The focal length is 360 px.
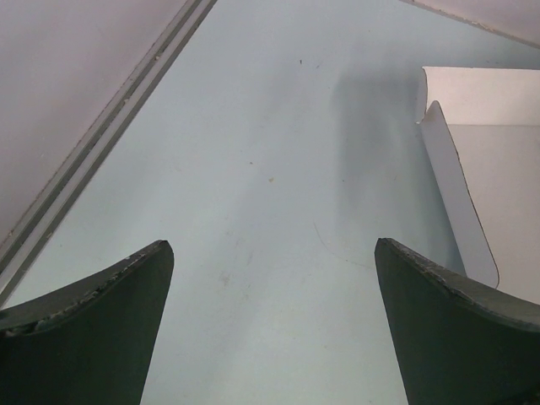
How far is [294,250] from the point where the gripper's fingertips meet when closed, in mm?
215

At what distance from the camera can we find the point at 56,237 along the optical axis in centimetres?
35.1

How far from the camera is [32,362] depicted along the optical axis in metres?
0.065

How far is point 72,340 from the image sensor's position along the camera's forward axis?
7.8cm

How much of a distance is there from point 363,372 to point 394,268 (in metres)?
0.237

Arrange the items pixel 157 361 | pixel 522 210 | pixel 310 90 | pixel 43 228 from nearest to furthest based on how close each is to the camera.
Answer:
pixel 157 361 < pixel 522 210 < pixel 43 228 < pixel 310 90

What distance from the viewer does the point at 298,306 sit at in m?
0.339

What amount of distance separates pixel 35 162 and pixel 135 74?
6.76 inches

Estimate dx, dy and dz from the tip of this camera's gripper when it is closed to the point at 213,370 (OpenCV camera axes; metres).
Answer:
(-0.050, 0.126, 0.164)

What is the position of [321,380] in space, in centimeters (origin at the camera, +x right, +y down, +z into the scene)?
(4.5, 15.6, 31.6)

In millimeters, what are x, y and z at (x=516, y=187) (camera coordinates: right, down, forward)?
(246, -15, 354)

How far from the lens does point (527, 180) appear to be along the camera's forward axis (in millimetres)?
360

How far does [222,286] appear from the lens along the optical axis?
342 millimetres

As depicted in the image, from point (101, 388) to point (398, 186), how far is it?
365 millimetres

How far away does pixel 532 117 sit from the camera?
0.392 meters

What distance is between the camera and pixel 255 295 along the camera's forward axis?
13.42 inches

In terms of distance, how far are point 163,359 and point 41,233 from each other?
0.180 meters

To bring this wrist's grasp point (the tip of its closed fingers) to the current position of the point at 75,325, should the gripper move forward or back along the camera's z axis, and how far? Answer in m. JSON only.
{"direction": "back", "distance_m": 0.070}

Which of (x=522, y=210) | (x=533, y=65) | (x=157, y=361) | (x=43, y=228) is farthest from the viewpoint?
(x=533, y=65)

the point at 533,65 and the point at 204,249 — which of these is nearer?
the point at 204,249

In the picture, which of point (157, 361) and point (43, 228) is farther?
point (43, 228)

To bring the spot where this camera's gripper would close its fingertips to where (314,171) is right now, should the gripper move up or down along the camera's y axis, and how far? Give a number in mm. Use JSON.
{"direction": "up", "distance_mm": 53}

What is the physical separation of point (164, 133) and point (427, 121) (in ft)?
0.914

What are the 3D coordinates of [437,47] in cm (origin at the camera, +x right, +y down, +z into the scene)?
(22.9, -21.1, 48.8)

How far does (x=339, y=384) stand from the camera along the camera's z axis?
1.035 feet

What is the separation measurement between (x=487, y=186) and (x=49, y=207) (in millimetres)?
453
